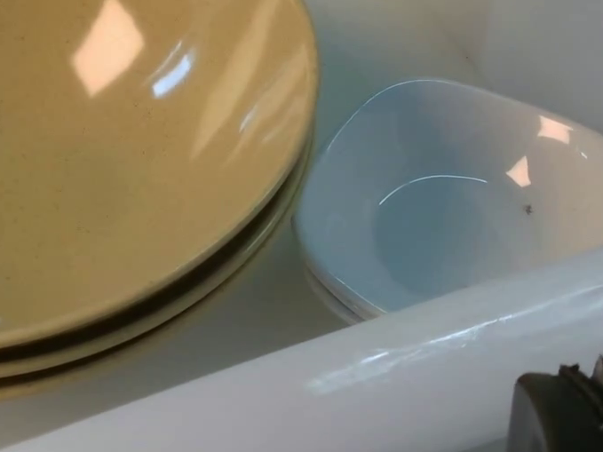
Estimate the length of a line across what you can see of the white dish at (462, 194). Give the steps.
Actual size ≈ 12.4 cm
Edges: (297, 228), (600, 134)
Size in pixels = √((600 - 297)² + (228 - 134)²) = 317 px
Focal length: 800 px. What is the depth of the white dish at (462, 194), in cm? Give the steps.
Depth = focal length × actual size / size in pixels = 800 × 12.4 / 317 = 31.3 cm
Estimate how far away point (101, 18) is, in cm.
33.8
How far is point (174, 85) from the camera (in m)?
0.33
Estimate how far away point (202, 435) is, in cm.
15.4
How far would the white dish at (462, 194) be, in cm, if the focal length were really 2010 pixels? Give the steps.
Depth = focal length × actual size / size in pixels = 2010 × 12.4 / 317 = 78.6 cm
